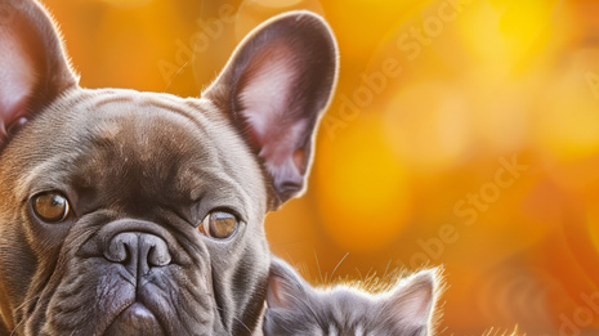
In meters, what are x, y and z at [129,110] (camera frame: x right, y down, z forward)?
(-0.56, -0.19, 3.10)

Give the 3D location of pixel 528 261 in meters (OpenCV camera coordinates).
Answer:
(1.83, 0.75, 7.43)

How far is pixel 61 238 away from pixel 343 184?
4306 mm

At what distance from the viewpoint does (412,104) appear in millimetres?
7026

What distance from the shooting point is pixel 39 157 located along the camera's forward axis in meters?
2.96

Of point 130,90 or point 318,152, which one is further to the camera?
point 318,152

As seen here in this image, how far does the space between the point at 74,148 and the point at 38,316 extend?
1.75 ft

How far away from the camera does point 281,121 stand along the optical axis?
11.6 feet

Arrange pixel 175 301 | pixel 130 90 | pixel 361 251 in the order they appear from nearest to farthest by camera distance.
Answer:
pixel 175 301 < pixel 130 90 < pixel 361 251

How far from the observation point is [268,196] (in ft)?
11.4

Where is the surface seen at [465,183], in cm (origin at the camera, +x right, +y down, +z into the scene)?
(128, 12, 718)

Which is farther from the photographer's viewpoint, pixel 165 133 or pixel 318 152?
pixel 318 152

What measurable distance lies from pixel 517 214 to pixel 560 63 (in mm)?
1254

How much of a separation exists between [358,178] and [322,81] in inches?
139

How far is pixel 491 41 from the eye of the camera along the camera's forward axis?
273 inches

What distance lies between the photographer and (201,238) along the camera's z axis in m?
2.89

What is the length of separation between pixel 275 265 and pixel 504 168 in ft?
14.2

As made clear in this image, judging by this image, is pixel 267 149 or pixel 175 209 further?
pixel 267 149

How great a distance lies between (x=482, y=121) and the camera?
23.2 ft

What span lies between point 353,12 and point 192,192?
4.44 meters

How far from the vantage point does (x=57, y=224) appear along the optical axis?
9.30 ft

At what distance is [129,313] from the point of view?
265 centimetres

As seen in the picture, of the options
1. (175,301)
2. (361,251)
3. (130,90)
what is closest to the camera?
(175,301)
